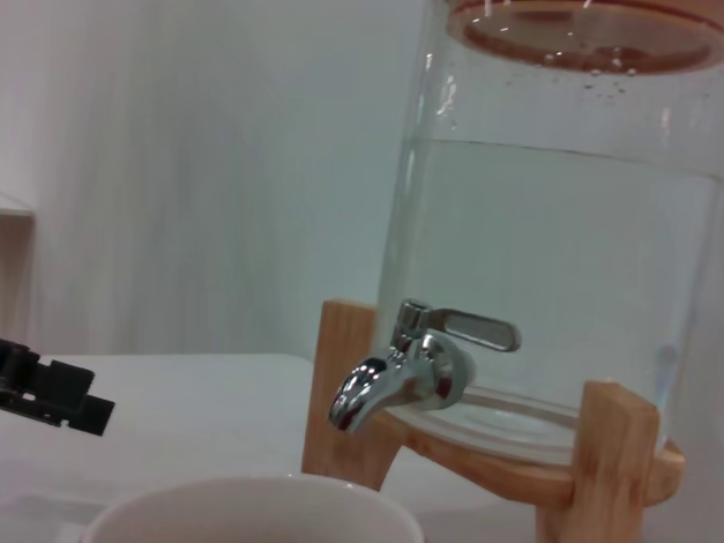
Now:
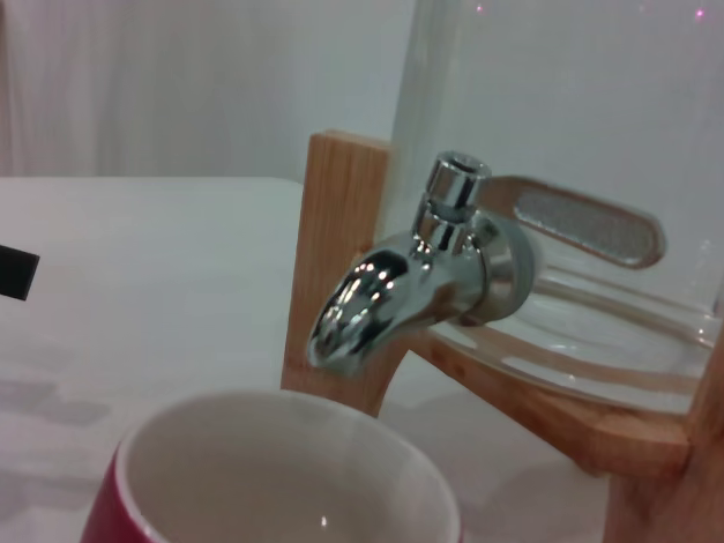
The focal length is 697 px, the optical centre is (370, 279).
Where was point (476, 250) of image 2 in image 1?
[430, 359]
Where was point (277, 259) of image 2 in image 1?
[284, 416]
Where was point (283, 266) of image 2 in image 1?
[289, 422]
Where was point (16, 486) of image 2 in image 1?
out of view
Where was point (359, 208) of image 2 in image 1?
[355, 347]
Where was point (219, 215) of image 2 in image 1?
[234, 383]
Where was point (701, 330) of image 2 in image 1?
[575, 407]
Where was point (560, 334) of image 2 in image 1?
[488, 416]
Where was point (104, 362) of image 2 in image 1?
[149, 488]
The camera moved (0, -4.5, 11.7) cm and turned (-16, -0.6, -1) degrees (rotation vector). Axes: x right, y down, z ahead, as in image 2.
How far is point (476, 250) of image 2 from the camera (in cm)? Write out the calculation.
Match in image 1: (430, 359)
Lens distortion: small
Corrected for the turn = (430, 359) rotated by (16, 0.6, 1) degrees = (438, 164)
Disparity in y = 164 − 250 = -86 px
Pixels from centre = 164 − 279 = -115 px
Depth = (focal length × move down − pixels from centre × move ahead) / disparity = (697 × (-4.5) − (-115) × 11.7) / (-86) = (-3136.5 − (-1345.5)) / (-86) = -1791 / (-86) = 20.8 cm
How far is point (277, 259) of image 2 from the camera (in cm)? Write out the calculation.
Match in image 1: (284, 416)
Lens distortion: small
Corrected for the turn = (284, 416) rotated by (16, 0.6, 1) degrees = (292, 218)
Disparity in y = 218 − 259 = -41 px
Pixels from centre = 218 − 279 = -61 px
Depth = (focal length × move down − pixels from centre × move ahead) / disparity = (697 × (-4.5) − (-61) × 11.7) / (-41) = (-3136.5 − (-713.7)) / (-41) = -2422.8 / (-41) = 59.1 cm
